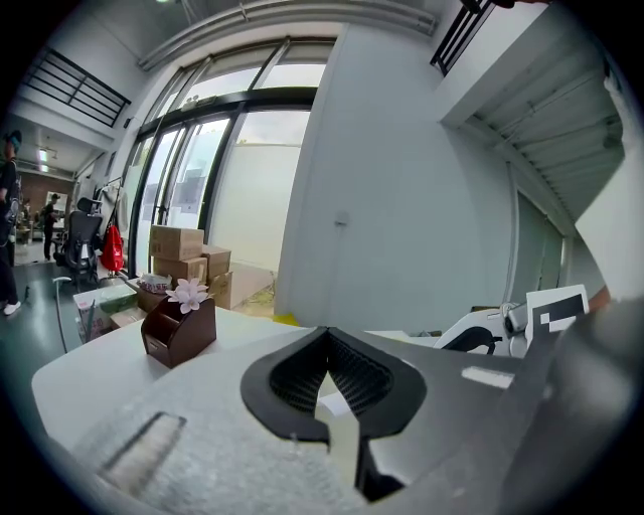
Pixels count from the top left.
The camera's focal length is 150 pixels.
Q1. Which one is less deep in the scene, the surface at <205, 174> or the surface at <292, 277>?
A1. The surface at <292, 277>

Q2. Which one is less deep in the scene, the surface at <309, 294> or the surface at <189, 309>?
A2. The surface at <189, 309>

Q3. Which one is less deep in the scene, the surface at <198, 312> or the surface at <371, 289>?
A3. The surface at <198, 312>

Q4. Camera-to-surface at <412, 172> range?
A4. Around 0.975 m

Q5. Now find how far the surface at <309, 294> is from the surface at <292, 277>.
A5. Around 0.166 m

